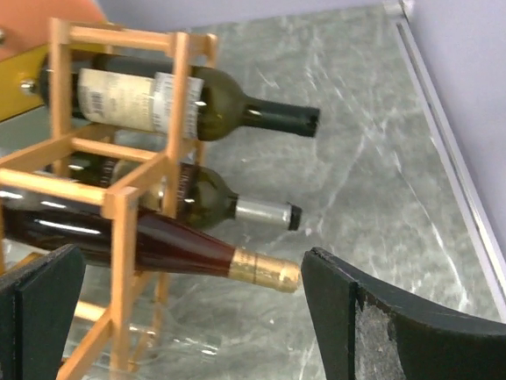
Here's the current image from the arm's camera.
[request] Counting the wine bottle at column 48, row 221 and the green bottle at column 209, row 204, how many lie further left in the image than the green bottle at column 209, row 204: one or none?
[reply] one
[request] Would panning the wrist camera slightly left bring the rack at column 10, row 170 nearer the image centre?
[reply] yes
[request] If the green bottle at column 209, row 204 slid steadily leftward across the picture while the wine bottle at column 48, row 221 stayed put, would their side-to-side gap shrink at first?
[reply] yes
